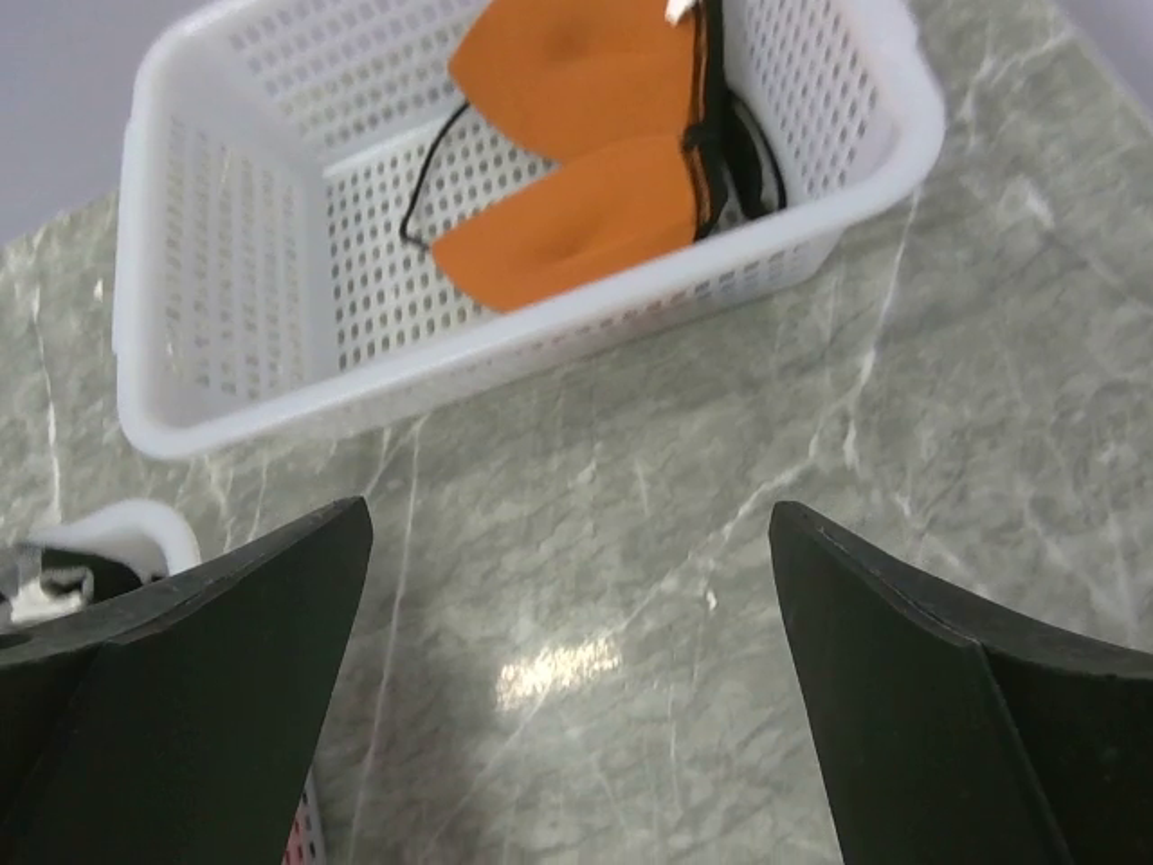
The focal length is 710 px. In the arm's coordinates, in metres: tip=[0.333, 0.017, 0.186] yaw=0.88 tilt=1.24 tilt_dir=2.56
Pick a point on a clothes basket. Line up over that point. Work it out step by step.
Clothes basket: pixel (274, 301)
Where the gripper would land: (710, 604)
Offset right in the image ≈ -0.224 m
Offset up in the image ≈ 0.166 m
Image right, in the arm's axes = (cos(yaw), sin(yaw)) = (cos(0.88), sin(0.88)) = (0.637, 0.771)
Image up, in the arm's axes = (-sin(yaw), cos(yaw)) = (-0.771, 0.637)
Move = offset right × image right + offset up × image up = -0.224 × (0.637, 0.771) + 0.166 × (-0.771, 0.637) = (-0.271, -0.067) m
Goal = tip + move = (0.333, 0.017) + (-0.271, -0.067) = (0.062, -0.050) m
Distance to move = √((-0.271)² + (-0.067)²) = 0.279 m
Lined up before the move (within 0.02 m)? 0.279 ≥ 0.02, so no
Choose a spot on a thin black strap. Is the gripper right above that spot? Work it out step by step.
Thin black strap: pixel (409, 238)
Where the gripper would land: (710, 604)
Offset right in the image ≈ -0.164 m
Offset up in the image ≈ 0.215 m
Image right, in the arm's axes = (cos(yaw), sin(yaw)) = (cos(0.88), sin(0.88)) = (0.637, 0.771)
Image up, in the arm's axes = (-sin(yaw), cos(yaw)) = (-0.771, 0.637)
Move = offset right × image right + offset up × image up = -0.164 × (0.637, 0.771) + 0.215 × (-0.771, 0.637) = (-0.270, 0.011) m
Goal = tip + move = (0.333, 0.017) + (-0.270, 0.011) = (0.063, 0.028) m
Distance to move = √((-0.270)² + 0.011²) = 0.270 m
Lined up (within 0.02 m)? 0.270 ≥ 0.02, so no
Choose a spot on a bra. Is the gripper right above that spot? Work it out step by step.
Bra: pixel (618, 94)
Where the gripper would land: (710, 604)
Offset right in the image ≈ -0.027 m
Offset up in the image ≈ 0.260 m
Image right, in the arm's axes = (cos(yaw), sin(yaw)) = (cos(0.88), sin(0.88)) = (0.637, 0.771)
Image up, in the arm's axes = (-sin(yaw), cos(yaw)) = (-0.771, 0.637)
Move = offset right × image right + offset up × image up = -0.027 × (0.637, 0.771) + 0.260 × (-0.771, 0.637) = (-0.218, 0.145) m
Goal = tip + move = (0.333, 0.017) + (-0.218, 0.145) = (0.115, 0.162) m
Distance to move = √((-0.218)² + 0.145²) = 0.262 m
Lined up (within 0.02 m)? 0.262 ≥ 0.02, so no
